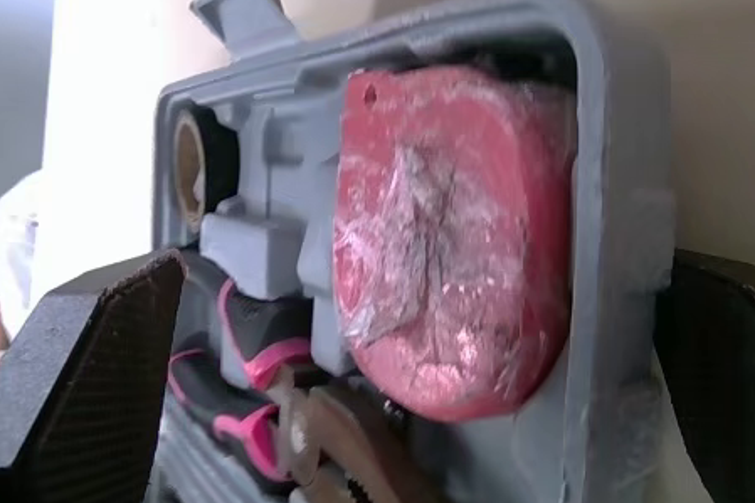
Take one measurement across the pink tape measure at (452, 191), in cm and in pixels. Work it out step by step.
Real span ≈ 4.9 cm
Opposite edges: (445, 421), (457, 66)
Span in pixels = √((457 − 445)² + (421 − 66)²) = 355 px
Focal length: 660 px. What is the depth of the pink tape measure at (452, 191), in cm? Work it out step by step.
Depth = focal length × real span ÷ span in pixels = 660 × 4.9 ÷ 355 = 9.1 cm
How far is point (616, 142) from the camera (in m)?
0.071
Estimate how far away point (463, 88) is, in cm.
8.7
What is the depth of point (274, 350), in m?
0.158
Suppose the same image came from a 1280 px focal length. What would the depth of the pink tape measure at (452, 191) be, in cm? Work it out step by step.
Depth = focal length × real span ÷ span in pixels = 1280 × 4.9 ÷ 355 = 17.7 cm
